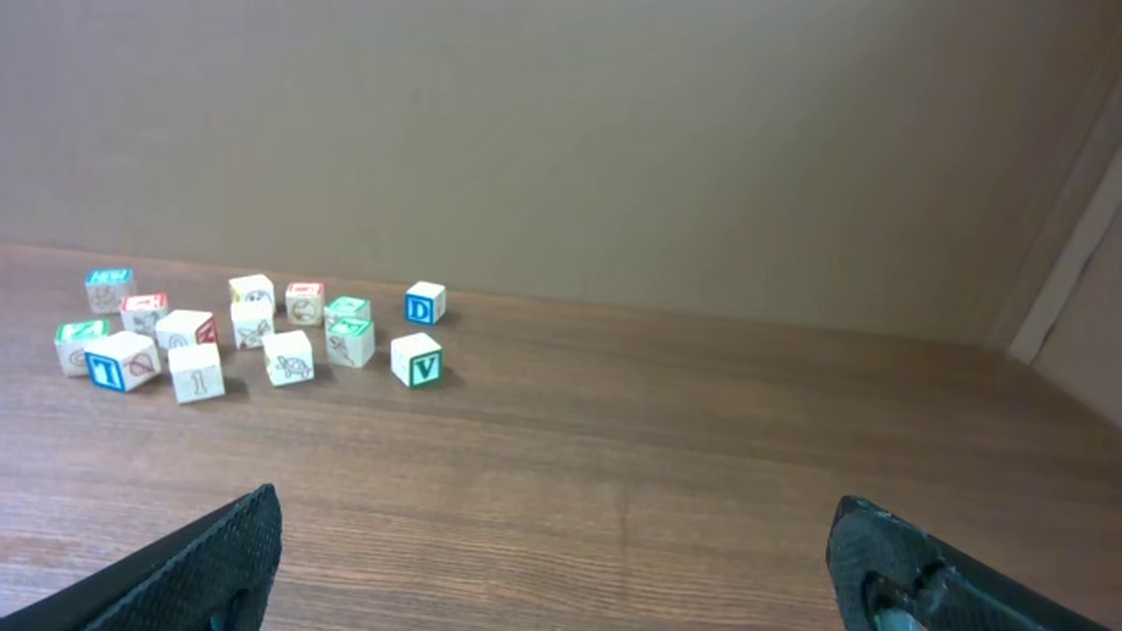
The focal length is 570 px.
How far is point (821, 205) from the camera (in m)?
0.587
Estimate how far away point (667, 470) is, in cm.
39.2
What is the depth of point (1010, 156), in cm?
56.4
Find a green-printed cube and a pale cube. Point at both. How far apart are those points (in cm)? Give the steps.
Green-printed cube: pixel (76, 333), depth ≈ 40.9 cm
Pale cube: pixel (290, 367), depth ≈ 42.9 cm
Offset across the image ≈ 15.0 cm
Depth offset = 42.9 − 40.9 = 2.0 cm
Distance = √(offset across the image² + depth offset²) = √(15.0² + 2.0²) = 15.1 cm
